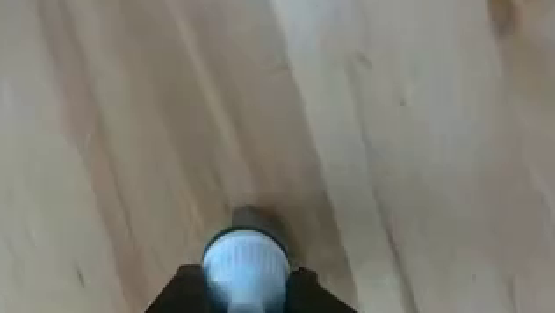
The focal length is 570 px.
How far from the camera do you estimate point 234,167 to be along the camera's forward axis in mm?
134

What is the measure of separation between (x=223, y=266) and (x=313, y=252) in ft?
0.135

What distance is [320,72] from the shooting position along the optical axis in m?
0.132

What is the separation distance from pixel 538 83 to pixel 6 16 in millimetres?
121

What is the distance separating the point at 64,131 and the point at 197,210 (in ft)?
0.122

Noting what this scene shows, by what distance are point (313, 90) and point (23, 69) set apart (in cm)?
6.8

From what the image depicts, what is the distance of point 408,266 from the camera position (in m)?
0.137

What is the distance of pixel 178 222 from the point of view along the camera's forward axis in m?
0.135

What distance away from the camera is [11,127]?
0.132 m

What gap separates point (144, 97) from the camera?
13.2 centimetres

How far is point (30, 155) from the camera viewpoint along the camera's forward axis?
5.22 inches

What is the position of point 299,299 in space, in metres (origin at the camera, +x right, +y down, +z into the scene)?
(0.003, 0.023, 0.091)

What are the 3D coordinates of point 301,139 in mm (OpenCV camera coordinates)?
(5, -4, 134)

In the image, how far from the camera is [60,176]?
13.3 centimetres

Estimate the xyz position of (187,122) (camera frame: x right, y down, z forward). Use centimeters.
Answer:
(-2.1, -0.8, 13.2)

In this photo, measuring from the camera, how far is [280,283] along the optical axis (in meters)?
0.099

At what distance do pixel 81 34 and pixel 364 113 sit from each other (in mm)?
67

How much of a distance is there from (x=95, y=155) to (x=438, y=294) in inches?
3.47
